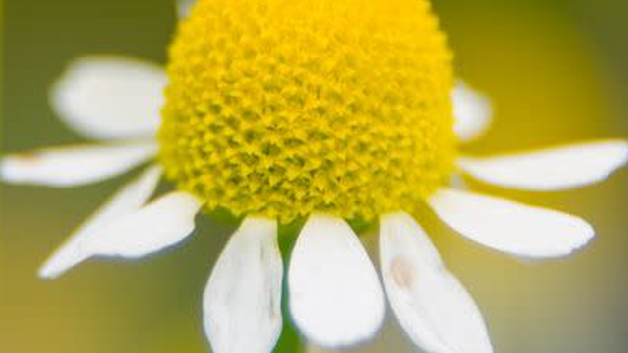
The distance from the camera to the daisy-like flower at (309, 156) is 0.095 m.
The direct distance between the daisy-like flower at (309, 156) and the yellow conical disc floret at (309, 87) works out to 0.002 m.
